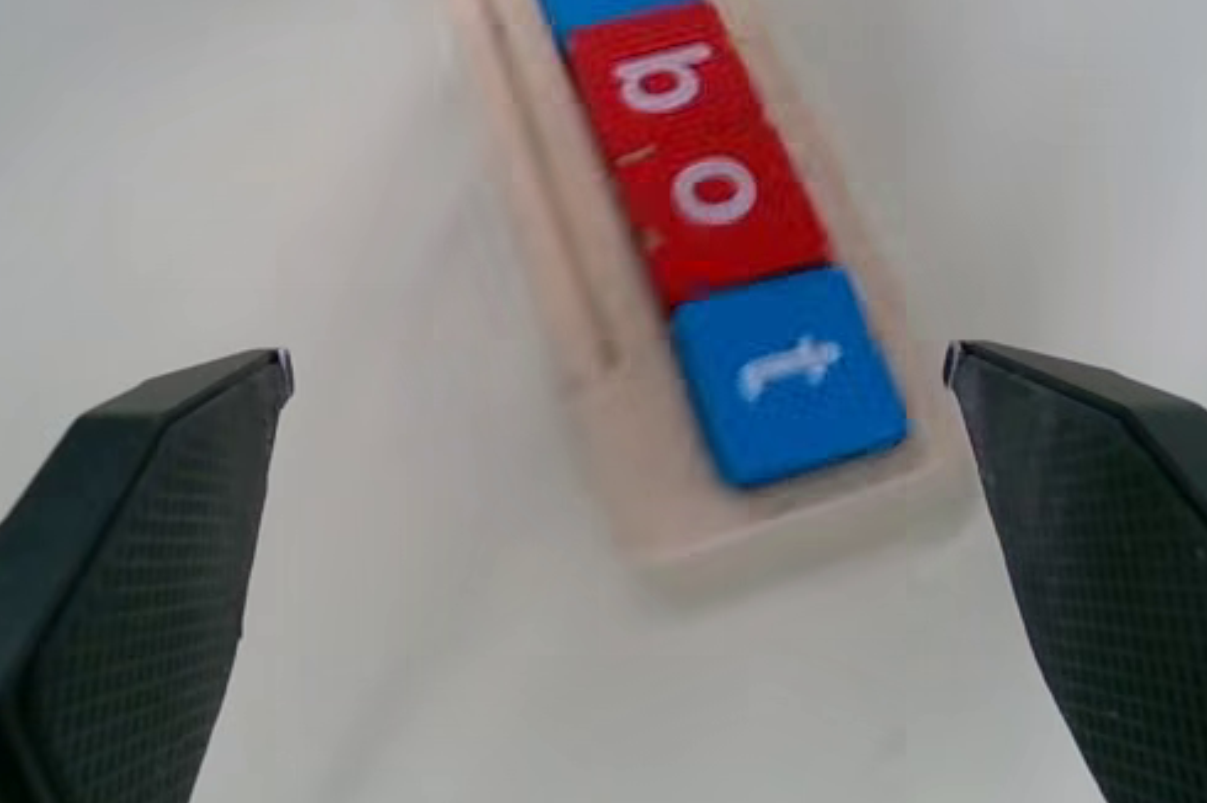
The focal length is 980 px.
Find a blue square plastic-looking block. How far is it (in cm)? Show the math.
Location: (784, 368)
Edge pixels: (759, 284), (819, 464)
Size in the image = √((819 - 759)² + (464 - 284)²) = 190 px
Actual size ≈ 2.6 cm
Distance from the camera = focal length × actual size / size in the image = 980 × 2.6 / 190 = 13.4 cm
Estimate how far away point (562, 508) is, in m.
0.16
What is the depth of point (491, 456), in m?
0.17
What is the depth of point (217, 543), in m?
0.08
